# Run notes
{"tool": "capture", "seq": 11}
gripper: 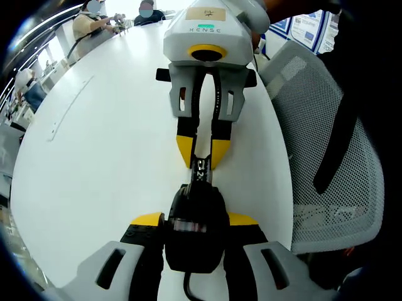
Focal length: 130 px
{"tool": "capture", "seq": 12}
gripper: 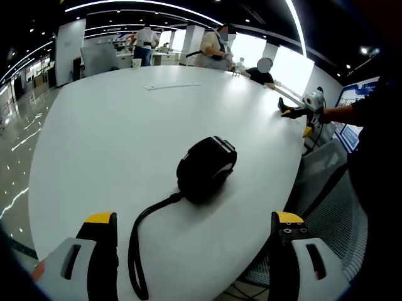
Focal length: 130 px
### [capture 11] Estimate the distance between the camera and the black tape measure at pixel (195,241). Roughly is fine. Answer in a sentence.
That's 3 inches.

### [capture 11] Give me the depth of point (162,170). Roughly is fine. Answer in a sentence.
The depth is 7 inches.

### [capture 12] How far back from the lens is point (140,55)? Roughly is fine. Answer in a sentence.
That's 72 inches.

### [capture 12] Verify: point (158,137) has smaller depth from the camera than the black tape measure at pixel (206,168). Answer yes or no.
no

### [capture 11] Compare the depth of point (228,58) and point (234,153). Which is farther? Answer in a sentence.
It's point (234,153).

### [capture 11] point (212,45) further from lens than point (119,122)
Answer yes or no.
no

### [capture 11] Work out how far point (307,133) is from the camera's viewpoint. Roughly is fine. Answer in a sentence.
I'd say 8 inches.

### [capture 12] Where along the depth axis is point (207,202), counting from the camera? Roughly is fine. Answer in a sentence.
It's roughly 8 inches from the lens.

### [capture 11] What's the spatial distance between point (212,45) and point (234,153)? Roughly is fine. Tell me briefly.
Approximately 6 inches.

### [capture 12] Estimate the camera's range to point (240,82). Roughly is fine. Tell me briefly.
Estimated at 45 inches.

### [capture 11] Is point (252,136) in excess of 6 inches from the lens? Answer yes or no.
yes

